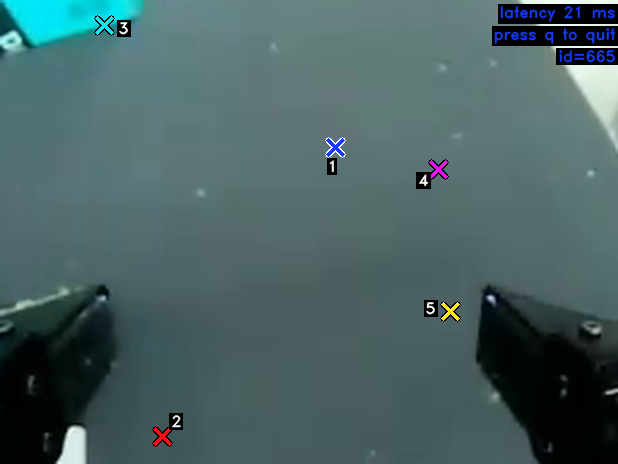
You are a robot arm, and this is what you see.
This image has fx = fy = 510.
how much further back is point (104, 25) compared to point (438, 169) about 12.6 cm
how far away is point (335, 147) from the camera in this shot about 35.4 cm
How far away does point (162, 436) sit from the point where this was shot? about 26.4 cm
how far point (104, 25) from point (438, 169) about 36.4 cm
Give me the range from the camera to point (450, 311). about 28.5 cm
